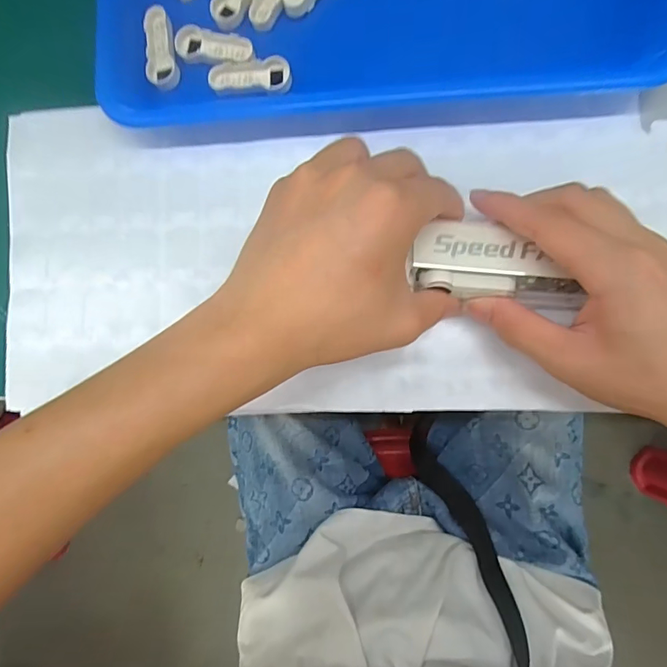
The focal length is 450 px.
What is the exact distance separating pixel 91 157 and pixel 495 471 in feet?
1.380

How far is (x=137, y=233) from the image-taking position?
0.293 m

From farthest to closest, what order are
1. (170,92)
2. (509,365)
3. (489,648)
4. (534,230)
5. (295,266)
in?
(489,648), (170,92), (509,365), (534,230), (295,266)

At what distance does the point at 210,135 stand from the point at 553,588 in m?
0.462

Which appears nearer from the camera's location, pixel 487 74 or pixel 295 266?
pixel 295 266

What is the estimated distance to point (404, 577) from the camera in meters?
0.396

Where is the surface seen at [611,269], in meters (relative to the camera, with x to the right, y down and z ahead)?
(0.120, -0.028, 0.194)

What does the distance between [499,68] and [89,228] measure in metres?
0.281

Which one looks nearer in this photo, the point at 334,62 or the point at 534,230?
the point at 534,230

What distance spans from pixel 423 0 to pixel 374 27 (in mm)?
33

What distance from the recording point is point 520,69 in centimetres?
27.5

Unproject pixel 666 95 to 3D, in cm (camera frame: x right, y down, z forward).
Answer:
(19.1, -13.6, 25.8)

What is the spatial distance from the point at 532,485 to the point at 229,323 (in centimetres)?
33.9

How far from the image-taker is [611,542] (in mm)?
907

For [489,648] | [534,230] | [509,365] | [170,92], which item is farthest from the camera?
[489,648]

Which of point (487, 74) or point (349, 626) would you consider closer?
point (487, 74)

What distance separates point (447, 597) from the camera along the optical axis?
0.366m

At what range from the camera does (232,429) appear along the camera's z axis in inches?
19.03

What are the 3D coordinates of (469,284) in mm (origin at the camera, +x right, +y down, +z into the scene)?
(71, -26, 234)

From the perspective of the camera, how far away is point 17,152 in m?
0.296

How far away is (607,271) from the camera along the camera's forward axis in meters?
0.195

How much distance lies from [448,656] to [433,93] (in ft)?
1.364

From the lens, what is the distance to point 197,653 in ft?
3.291
